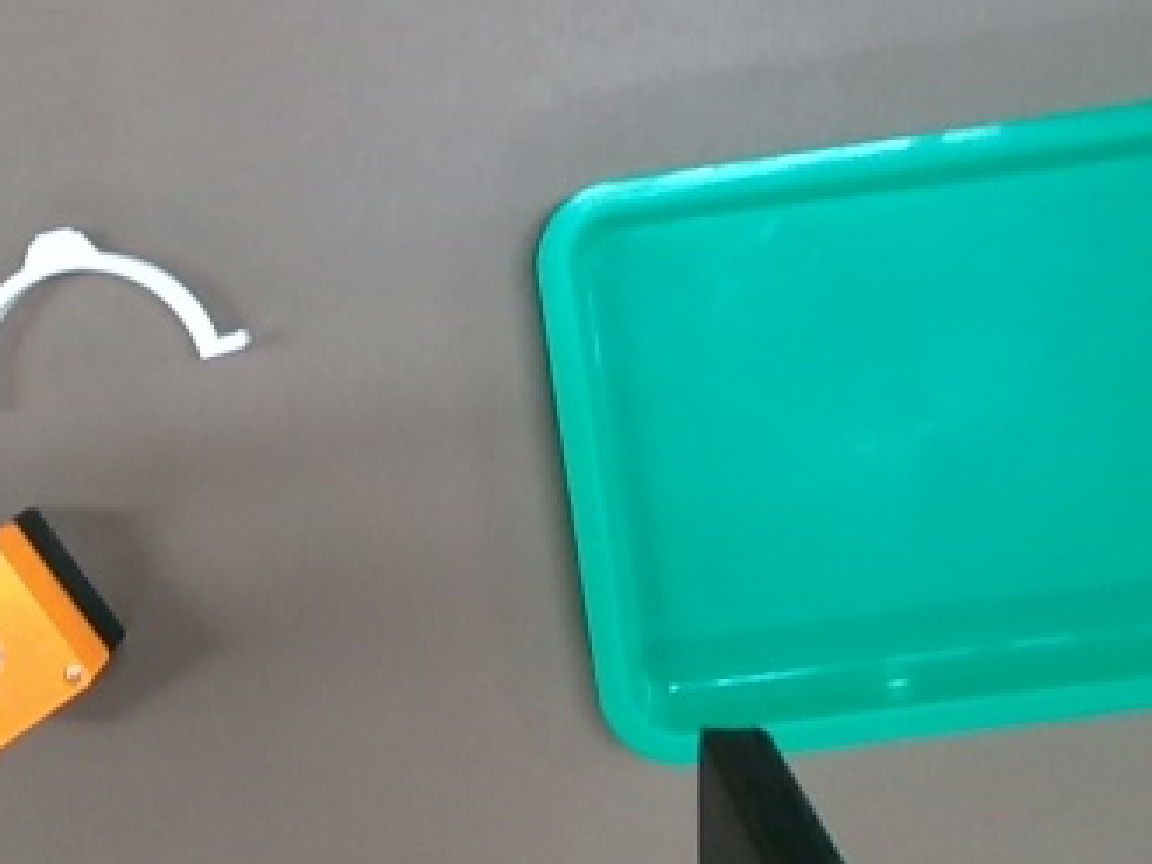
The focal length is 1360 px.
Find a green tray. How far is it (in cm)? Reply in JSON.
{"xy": [954, 435], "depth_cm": 61.5}
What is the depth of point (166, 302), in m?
0.633
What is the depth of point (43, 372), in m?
0.640
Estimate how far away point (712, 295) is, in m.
0.619
